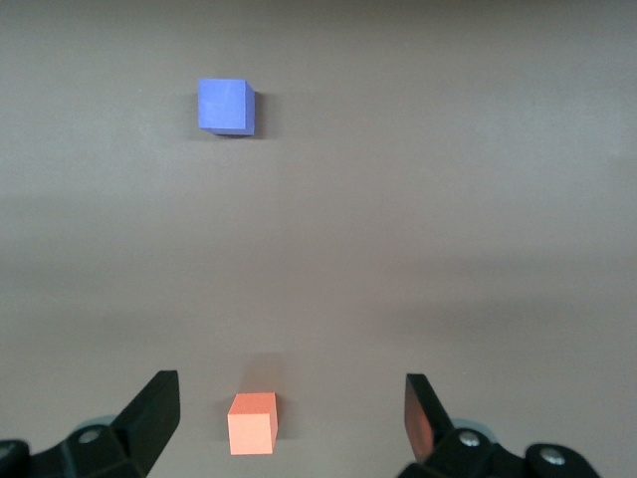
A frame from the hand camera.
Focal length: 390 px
Down or up in the picture: which way must the orange block near (253,425) go to end up at the blue block near (226,100)?
Up
From the gripper, is the orange block near (253,425) toward the right or left edge of the image?
Left
Which horizontal side of the blue block near (226,100) does the robot's hand occupy in the photo?
Right
Does forward motion of 6 inches put the gripper's fingertips on the near side of the point level with the blue block near (226,100)?
Yes
